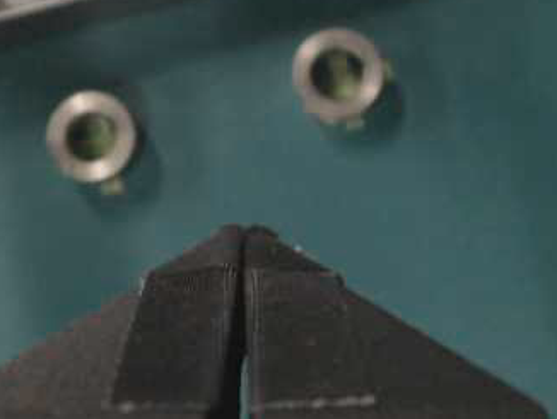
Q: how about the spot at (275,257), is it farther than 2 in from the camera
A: yes
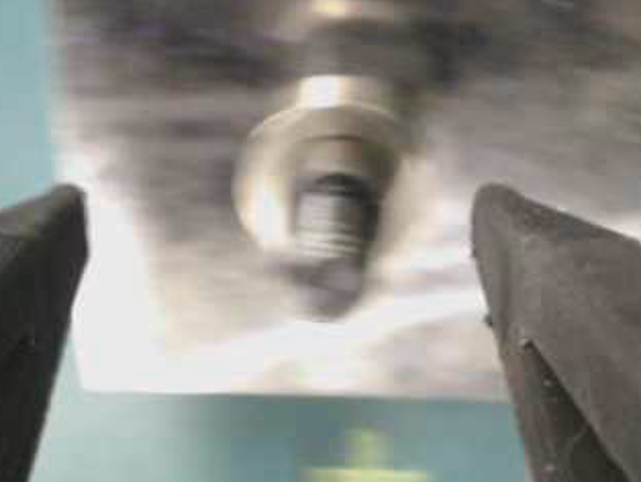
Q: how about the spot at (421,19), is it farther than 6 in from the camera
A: yes
